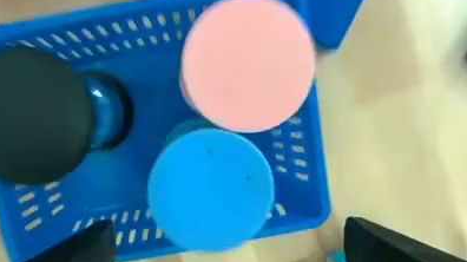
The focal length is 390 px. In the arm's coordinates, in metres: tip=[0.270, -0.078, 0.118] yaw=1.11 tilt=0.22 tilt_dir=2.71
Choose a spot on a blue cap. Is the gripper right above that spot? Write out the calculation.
Blue cap: pixel (212, 189)
Spot straight below the gripper: (232, 215)
Error right in the image: about -0.007 m
Error up in the image: about 0.009 m
Image right, in the arm's axes = (cos(yaw), sin(yaw)) = (cos(1.11), sin(1.11)) = (0.445, 0.896)
Image up, in the arm's axes = (-sin(yaw), cos(yaw)) = (-0.896, 0.445)
Move = error right * image right + error up * image up = -0.007 * (0.445, 0.896) + 0.009 * (-0.896, 0.445) = (-0.011, -0.002) m
Goal = tip + move = (0.270, -0.078) + (-0.011, -0.002) = (0.259, -0.080) m
Length of the move = sqrt((-0.011)^2 + (-0.002)^2) = 0.011 m
Lined up (within 0.02 m)? 0.011 < 0.02, so yes
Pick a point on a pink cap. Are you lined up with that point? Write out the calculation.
Pink cap: pixel (248, 61)
Spot straight below the gripper: (232, 215)
Error right in the image: about 0.005 m
Error up in the image: about 0.053 m
Image right, in the arm's axes = (cos(yaw), sin(yaw)) = (cos(1.11), sin(1.11)) = (0.445, 0.896)
Image up, in the arm's axes = (-sin(yaw), cos(yaw)) = (-0.896, 0.445)
Move = error right * image right + error up * image up = 0.005 * (0.445, 0.896) + 0.053 * (-0.896, 0.445) = (-0.045, 0.028) m
Goal = tip + move = (0.270, -0.078) + (-0.045, 0.028) = (0.225, -0.050) m
Length of the move = sqrt((-0.045)^2 + 0.028^2) = 0.053 m
Lined up (within 0.02 m)? 0.053 >= 0.02, so no
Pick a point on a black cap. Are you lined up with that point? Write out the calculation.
Black cap: pixel (22, 115)
Spot straight below the gripper: (232, 215)
Error right in the image: about -0.070 m
Error up in the image: about 0.035 m
Image right, in the arm's axes = (cos(yaw), sin(yaw)) = (cos(1.11), sin(1.11)) = (0.445, 0.896)
Image up, in the arm's axes = (-sin(yaw), cos(yaw)) = (-0.896, 0.445)
Move = error right * image right + error up * image up = -0.070 * (0.445, 0.896) + 0.035 * (-0.896, 0.445) = (-0.063, -0.047) m
Goal = tip + move = (0.270, -0.078) + (-0.063, -0.047) = (0.207, -0.125) m
Length of the move = sqrt((-0.063)^2 + (-0.047)^2) = 0.079 m
Lined up (within 0.02 m)? 0.079 >= 0.02, so no
